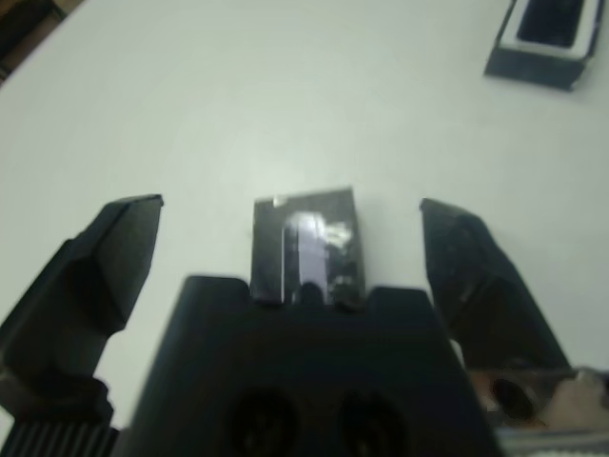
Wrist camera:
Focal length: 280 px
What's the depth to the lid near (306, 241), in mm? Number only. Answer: 135
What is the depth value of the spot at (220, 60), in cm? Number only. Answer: 26.1
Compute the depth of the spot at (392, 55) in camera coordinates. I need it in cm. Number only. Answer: 20.4
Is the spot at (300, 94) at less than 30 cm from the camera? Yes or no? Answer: Yes
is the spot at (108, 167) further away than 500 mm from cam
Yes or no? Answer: No
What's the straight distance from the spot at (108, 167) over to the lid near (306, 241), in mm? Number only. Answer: 205
